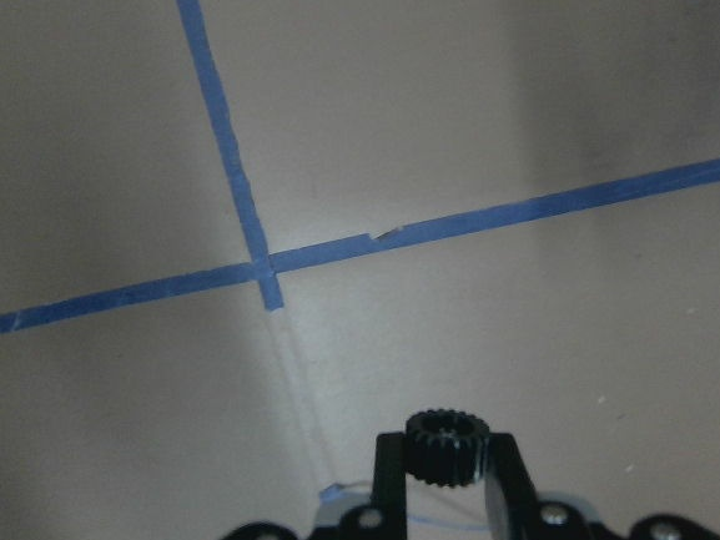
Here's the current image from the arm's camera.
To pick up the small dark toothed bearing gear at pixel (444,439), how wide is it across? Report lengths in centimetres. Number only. 2.0
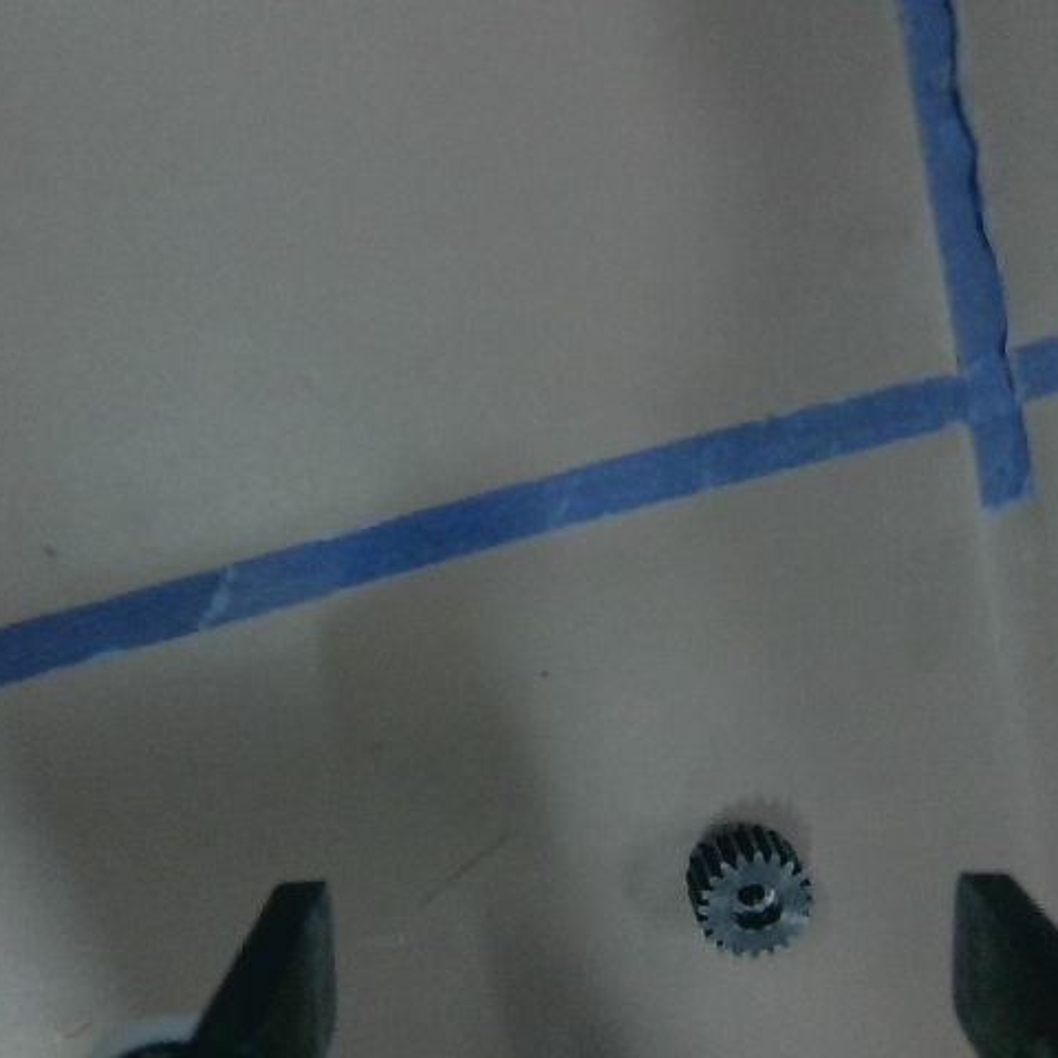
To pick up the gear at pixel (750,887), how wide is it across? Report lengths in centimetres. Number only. 2.2
